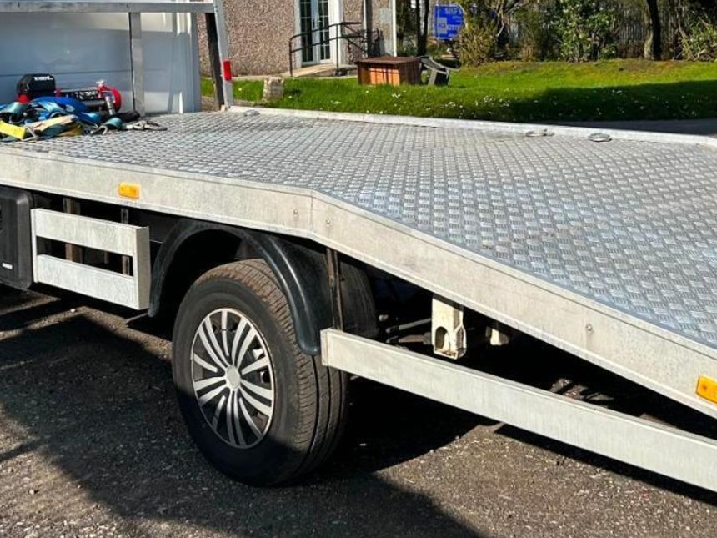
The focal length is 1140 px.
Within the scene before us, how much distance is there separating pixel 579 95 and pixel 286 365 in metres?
12.7

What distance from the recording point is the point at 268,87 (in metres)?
17.9

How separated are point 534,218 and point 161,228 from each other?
1539 mm

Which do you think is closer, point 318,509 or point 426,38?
point 318,509

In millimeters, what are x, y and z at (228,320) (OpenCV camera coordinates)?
(-463, 180, 4179)

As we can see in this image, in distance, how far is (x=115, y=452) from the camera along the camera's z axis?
4664 millimetres

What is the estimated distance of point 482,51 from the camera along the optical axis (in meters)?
24.8

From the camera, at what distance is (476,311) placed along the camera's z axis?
3.21 m

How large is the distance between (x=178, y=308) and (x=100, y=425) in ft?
2.48

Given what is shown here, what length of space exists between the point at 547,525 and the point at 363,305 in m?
0.97

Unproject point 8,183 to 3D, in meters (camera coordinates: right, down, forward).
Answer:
(-1.58, -0.39, 5.23)

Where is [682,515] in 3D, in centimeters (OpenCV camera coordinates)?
(111, 84, 398)

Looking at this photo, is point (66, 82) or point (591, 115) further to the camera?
point (591, 115)

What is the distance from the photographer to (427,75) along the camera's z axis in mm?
19033

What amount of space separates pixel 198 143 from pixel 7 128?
118 cm

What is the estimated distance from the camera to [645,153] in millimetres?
5204

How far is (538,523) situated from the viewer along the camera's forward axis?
156 inches

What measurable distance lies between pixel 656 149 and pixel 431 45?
2413 centimetres

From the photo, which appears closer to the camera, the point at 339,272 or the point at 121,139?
the point at 339,272

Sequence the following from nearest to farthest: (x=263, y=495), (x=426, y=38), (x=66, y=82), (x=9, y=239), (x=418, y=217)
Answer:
(x=418, y=217) → (x=263, y=495) → (x=9, y=239) → (x=66, y=82) → (x=426, y=38)

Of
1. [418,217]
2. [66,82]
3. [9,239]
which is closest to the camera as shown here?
[418,217]

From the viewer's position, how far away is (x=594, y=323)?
293 centimetres

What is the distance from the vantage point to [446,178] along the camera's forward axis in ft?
14.0
